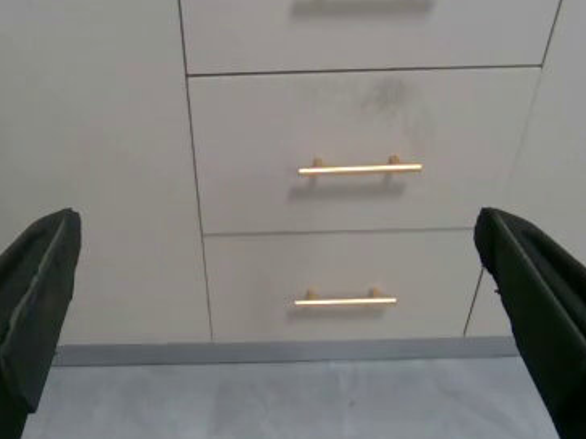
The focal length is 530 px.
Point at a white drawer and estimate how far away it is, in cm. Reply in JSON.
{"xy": [274, 20], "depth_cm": 57.1}
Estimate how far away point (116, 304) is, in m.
0.846
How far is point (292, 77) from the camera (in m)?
0.612
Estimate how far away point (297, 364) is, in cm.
91.1
